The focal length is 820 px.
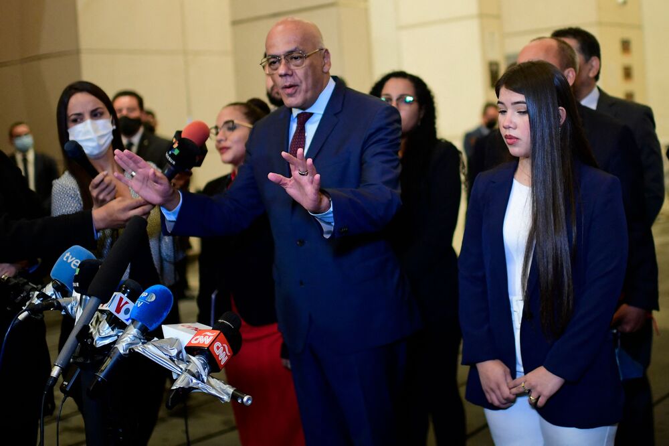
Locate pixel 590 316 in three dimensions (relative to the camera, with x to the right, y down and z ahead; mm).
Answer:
(775, 283, 2490)

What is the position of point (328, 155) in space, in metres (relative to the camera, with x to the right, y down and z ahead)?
(-0.02, -0.24, 2.95)

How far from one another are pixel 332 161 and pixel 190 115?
295 inches

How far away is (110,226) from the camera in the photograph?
112 inches

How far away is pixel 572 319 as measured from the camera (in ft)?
8.30

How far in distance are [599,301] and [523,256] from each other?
27 centimetres

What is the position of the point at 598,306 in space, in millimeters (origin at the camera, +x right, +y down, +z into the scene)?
(800, 252, 2492)

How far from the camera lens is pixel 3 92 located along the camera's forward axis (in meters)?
6.21

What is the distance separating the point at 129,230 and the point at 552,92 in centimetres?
137

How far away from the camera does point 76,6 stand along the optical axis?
8.77 meters

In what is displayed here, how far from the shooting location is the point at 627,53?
551 inches

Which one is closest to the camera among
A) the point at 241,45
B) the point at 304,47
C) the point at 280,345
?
the point at 304,47

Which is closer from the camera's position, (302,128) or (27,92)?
(302,128)

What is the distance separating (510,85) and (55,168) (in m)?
6.36

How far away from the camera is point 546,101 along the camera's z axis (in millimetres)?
2543

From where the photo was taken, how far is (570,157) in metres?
2.57

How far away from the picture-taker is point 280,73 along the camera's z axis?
2988 millimetres

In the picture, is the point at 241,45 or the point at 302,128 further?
the point at 241,45

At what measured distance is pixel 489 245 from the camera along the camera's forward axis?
2.65 m

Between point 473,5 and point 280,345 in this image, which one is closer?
point 280,345

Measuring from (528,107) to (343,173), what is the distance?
710 millimetres

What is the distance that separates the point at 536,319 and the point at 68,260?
1.41 meters

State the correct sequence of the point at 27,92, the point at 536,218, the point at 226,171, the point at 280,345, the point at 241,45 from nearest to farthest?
the point at 536,218
the point at 280,345
the point at 27,92
the point at 241,45
the point at 226,171
